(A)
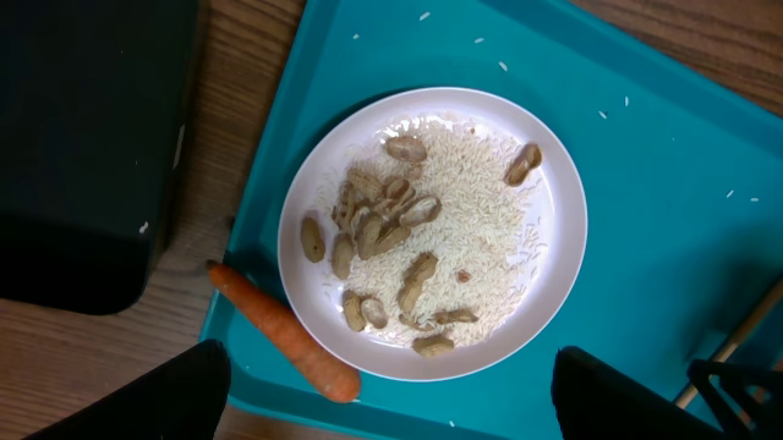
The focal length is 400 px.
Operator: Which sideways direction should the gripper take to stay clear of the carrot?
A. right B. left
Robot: A. right
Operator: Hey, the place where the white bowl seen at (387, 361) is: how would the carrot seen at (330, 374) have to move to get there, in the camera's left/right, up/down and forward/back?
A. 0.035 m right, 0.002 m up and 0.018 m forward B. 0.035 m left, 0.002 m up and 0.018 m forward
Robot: A. 0.035 m right, 0.002 m up and 0.018 m forward
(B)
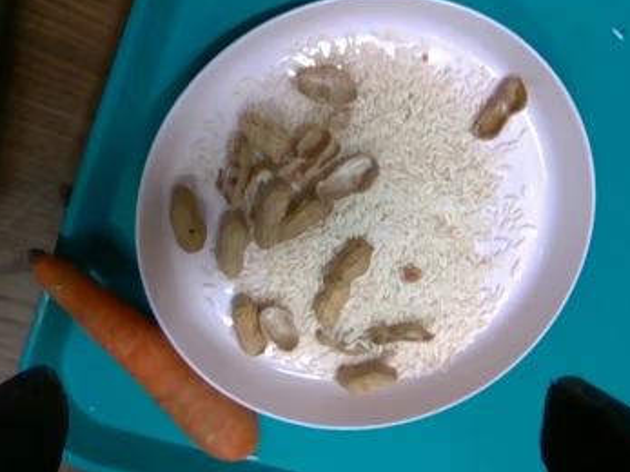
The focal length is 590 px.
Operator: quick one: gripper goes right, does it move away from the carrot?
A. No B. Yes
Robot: B. Yes
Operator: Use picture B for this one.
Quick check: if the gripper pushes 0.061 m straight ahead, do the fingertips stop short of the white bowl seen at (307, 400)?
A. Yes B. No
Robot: A. Yes
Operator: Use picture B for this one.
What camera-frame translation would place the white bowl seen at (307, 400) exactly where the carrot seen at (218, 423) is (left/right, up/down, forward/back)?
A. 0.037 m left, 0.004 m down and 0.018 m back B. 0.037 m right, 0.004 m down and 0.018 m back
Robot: A. 0.037 m left, 0.004 m down and 0.018 m back
